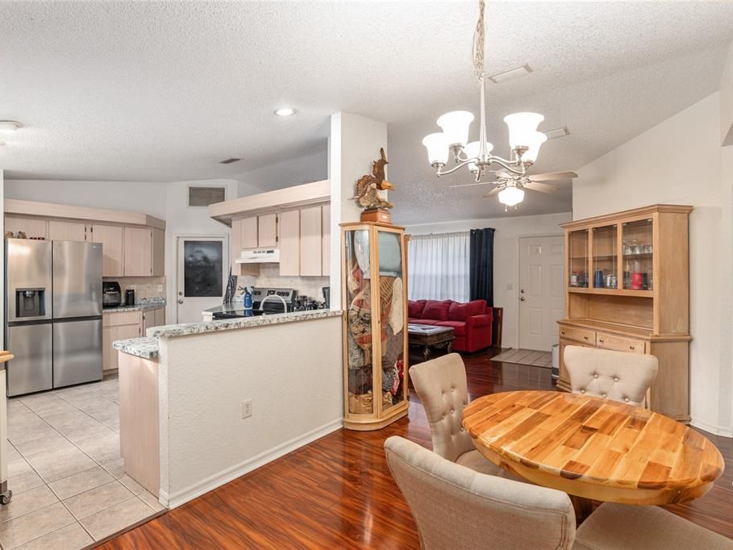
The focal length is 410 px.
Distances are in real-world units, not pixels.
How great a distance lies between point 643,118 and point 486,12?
91.4 inches

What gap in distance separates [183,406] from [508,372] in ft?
14.6

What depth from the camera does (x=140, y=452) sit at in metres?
2.51

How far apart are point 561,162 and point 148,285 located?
227 inches

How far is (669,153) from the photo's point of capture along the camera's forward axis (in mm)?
3649

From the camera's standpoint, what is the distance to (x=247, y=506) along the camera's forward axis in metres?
2.28

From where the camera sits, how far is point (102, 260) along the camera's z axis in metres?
4.96

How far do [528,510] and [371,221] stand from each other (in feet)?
8.88

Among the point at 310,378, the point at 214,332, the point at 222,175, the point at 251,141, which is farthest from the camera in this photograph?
the point at 222,175

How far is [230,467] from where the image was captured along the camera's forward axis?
2589 mm

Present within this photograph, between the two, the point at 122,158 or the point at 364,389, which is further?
the point at 122,158

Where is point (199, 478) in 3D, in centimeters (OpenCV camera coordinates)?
(-99, 121, 242)

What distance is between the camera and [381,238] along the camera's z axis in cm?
341

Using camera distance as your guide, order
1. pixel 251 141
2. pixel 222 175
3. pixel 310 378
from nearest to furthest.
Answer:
pixel 310 378, pixel 251 141, pixel 222 175

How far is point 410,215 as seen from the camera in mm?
7882

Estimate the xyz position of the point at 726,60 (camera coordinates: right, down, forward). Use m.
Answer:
(2.26, -1.34, 2.56)

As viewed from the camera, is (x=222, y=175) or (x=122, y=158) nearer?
(x=122, y=158)

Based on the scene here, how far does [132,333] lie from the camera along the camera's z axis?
533cm

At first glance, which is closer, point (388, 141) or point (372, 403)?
point (372, 403)

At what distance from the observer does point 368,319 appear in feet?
11.1

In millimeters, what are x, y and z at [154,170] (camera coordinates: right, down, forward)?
(-2634, -1297, 5085)

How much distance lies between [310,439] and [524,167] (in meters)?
2.45

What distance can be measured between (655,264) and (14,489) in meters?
4.95
